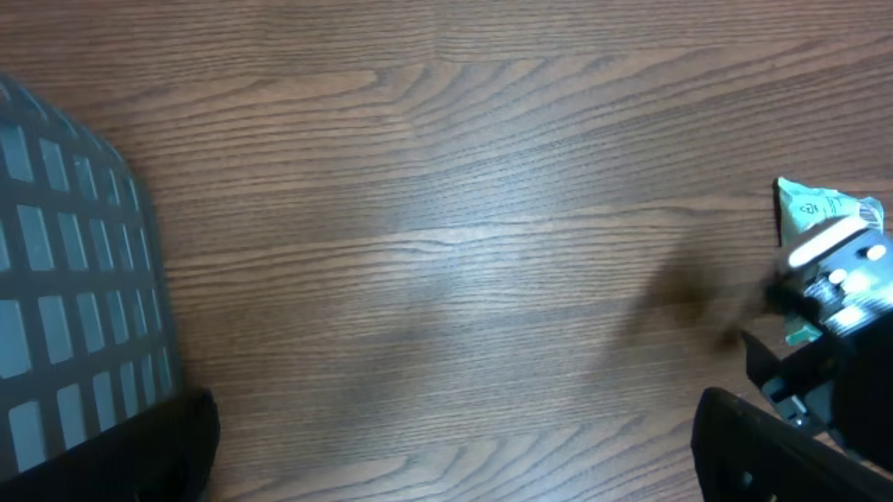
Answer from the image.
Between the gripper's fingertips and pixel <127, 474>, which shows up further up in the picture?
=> the gripper's fingertips
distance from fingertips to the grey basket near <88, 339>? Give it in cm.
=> 18.9 cm
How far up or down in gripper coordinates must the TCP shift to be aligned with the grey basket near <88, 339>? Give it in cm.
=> down by 5.0 cm
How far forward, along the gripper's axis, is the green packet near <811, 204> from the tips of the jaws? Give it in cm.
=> 27.6 cm
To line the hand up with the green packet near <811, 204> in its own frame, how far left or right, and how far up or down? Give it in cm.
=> right by 29.7 cm; down by 5.4 cm
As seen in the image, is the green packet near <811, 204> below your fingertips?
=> no
